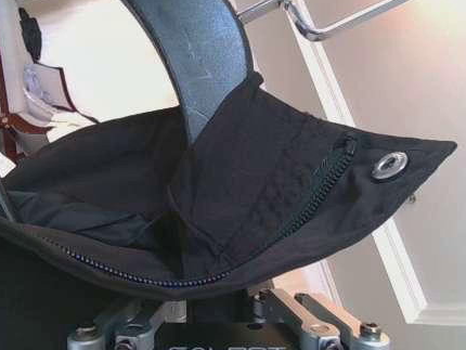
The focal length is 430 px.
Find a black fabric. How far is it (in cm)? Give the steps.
Position in the image: (29, 25)
Opposite edges: (25, 10), (38, 60)
Size in pixels = √((38 - 25)² + (60 - 10)²) = 52 px
Real size ≈ 49.2 cm
Depth = focal length × real size / size in pixels = 430 × 49.2 / 52 = 406.8 cm
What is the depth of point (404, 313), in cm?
271.9
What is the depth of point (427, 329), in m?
2.52
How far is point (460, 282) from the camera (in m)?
2.33
